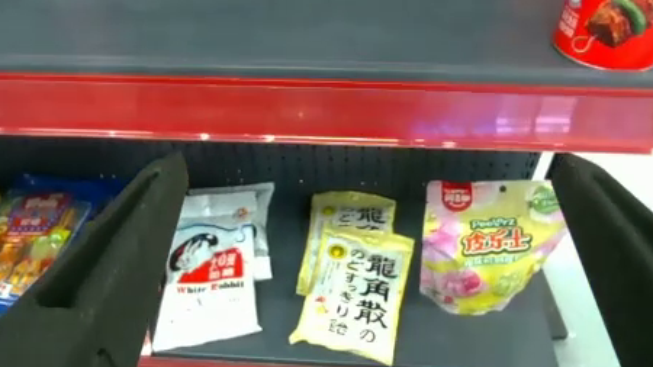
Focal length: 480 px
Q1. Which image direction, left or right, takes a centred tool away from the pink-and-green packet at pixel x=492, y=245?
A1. left

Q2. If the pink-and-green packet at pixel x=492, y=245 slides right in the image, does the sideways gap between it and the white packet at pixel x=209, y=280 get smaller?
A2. no

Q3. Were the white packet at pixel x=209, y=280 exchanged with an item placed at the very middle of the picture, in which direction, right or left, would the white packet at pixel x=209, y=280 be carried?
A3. right

